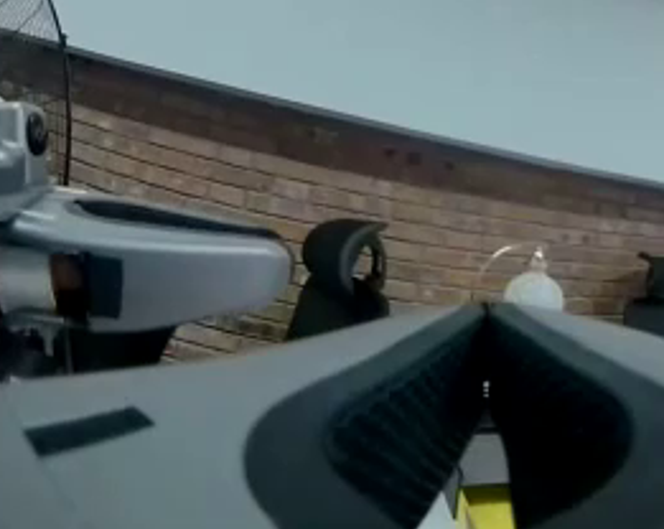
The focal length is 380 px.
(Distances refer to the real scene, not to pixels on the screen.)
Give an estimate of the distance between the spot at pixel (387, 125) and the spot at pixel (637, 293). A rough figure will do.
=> ~107 cm
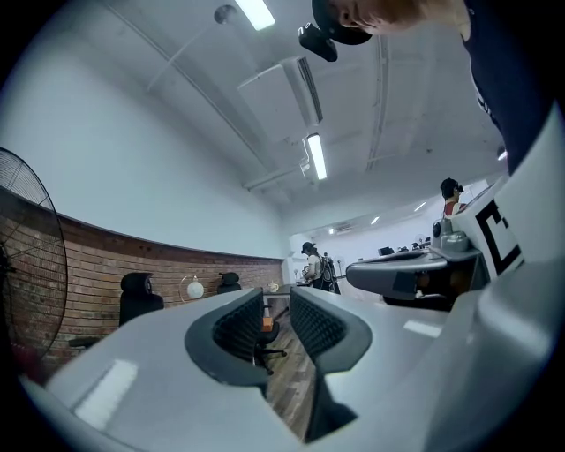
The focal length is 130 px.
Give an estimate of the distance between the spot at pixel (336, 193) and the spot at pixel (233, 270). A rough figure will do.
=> ~325 cm
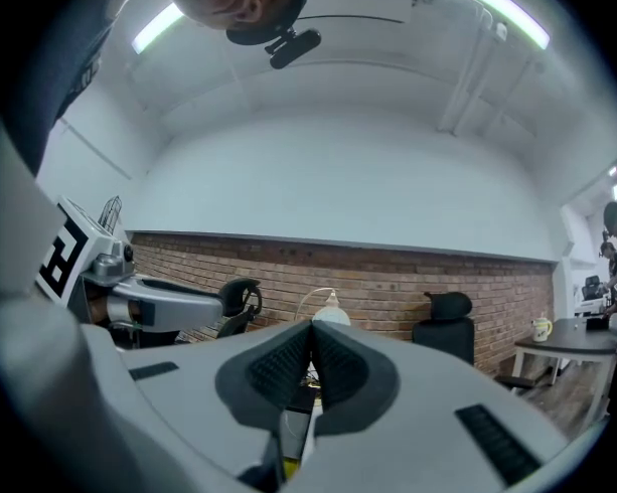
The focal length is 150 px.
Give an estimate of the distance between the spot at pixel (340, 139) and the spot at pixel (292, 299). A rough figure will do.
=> ~127 cm
